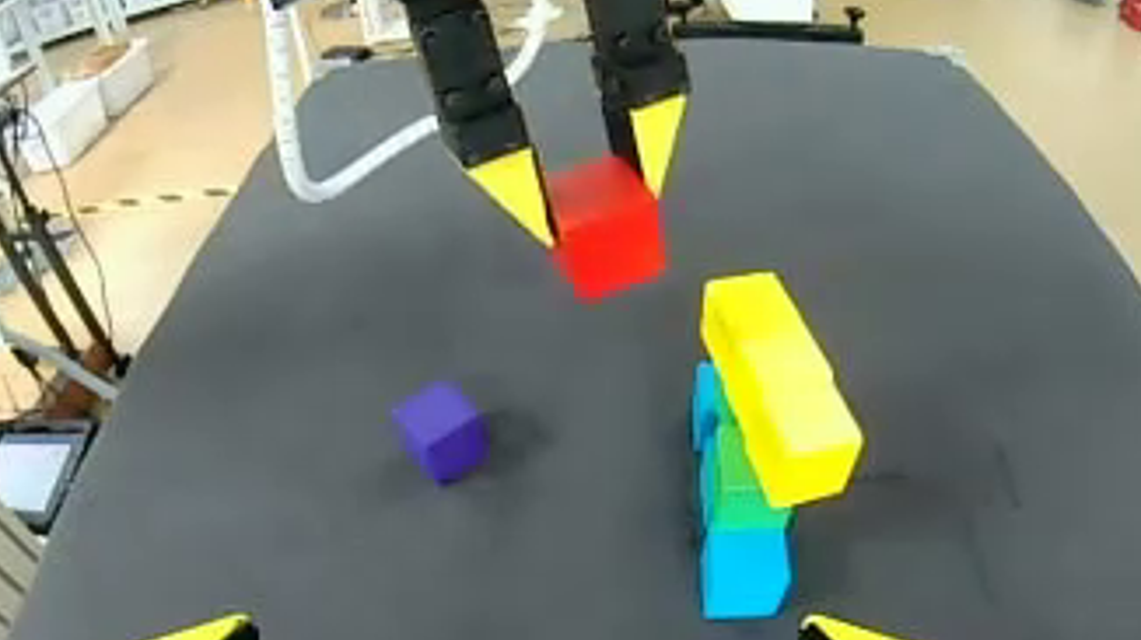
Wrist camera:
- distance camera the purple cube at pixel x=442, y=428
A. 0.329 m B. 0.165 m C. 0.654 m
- A
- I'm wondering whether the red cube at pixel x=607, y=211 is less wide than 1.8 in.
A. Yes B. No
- A
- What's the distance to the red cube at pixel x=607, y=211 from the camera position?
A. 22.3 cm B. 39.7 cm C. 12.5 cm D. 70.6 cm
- A
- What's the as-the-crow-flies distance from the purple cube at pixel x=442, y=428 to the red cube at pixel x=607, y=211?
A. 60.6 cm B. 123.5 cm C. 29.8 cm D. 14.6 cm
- D
